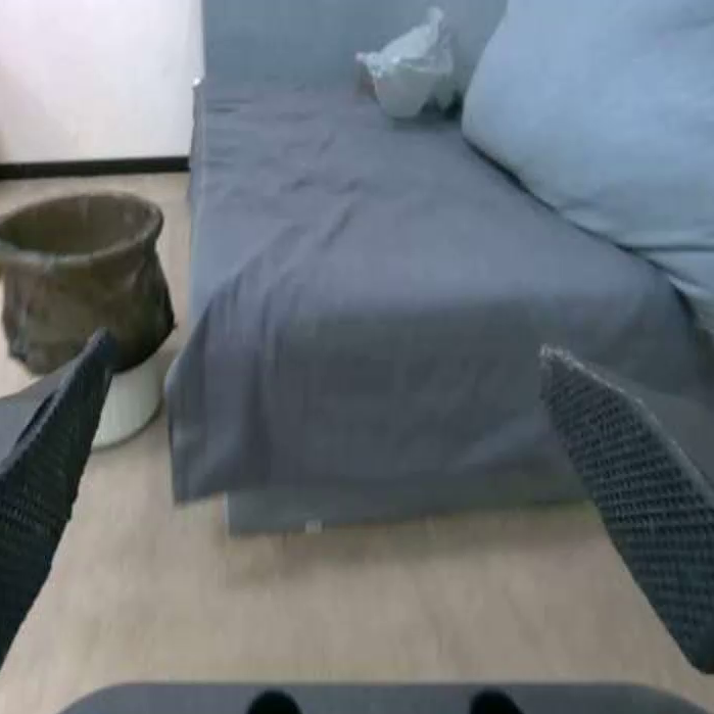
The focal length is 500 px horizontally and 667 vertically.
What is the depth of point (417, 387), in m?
0.569
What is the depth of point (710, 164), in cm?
55.3
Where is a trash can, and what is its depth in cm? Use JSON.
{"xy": [84, 295], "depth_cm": 68.6}
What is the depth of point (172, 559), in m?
0.655
